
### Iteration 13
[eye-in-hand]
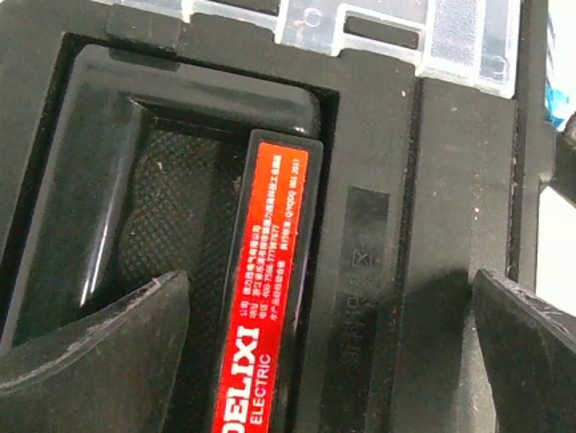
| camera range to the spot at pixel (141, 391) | 11.8 centimeters |

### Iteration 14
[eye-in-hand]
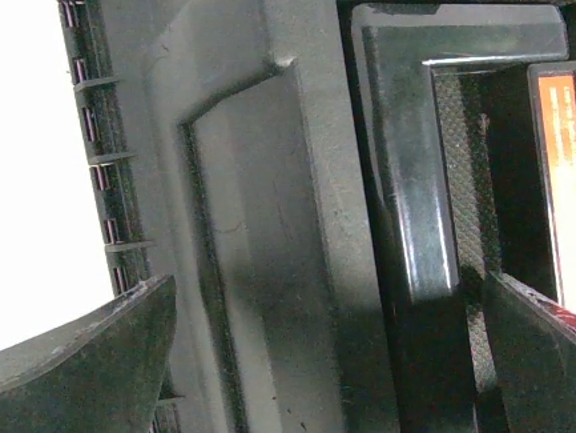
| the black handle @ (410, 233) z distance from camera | 12.4 centimeters |
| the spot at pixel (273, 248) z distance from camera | 13.3 centimeters |
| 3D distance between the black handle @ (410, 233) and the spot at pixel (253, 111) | 4.9 centimeters |
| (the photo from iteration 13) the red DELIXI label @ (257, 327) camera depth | 13.7 centimeters |
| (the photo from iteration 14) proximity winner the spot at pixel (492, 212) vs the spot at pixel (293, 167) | the spot at pixel (293, 167) |
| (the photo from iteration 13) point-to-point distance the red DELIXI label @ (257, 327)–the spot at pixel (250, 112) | 5.9 centimeters |
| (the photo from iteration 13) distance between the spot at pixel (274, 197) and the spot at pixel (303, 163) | 1.3 centimeters |
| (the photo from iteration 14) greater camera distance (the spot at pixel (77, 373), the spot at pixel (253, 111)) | the spot at pixel (253, 111) |
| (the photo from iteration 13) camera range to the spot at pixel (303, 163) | 14.6 centimeters |
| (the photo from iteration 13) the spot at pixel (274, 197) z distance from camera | 14.3 centimeters |
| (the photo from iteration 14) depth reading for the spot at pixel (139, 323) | 12.3 centimeters |
